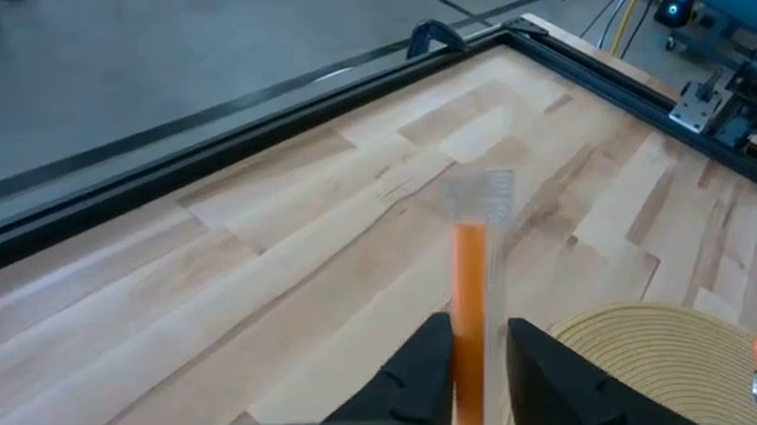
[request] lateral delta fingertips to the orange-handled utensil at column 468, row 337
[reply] 0.5 centimeters left.
